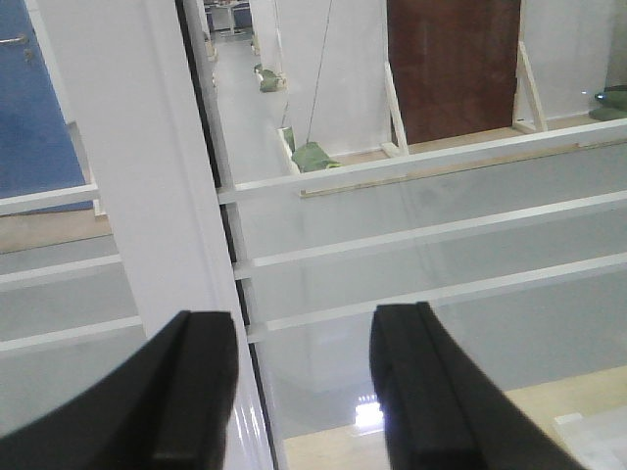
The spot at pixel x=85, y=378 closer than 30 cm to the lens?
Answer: no
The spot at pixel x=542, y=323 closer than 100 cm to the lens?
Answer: yes
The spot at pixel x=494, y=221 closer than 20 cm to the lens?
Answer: no
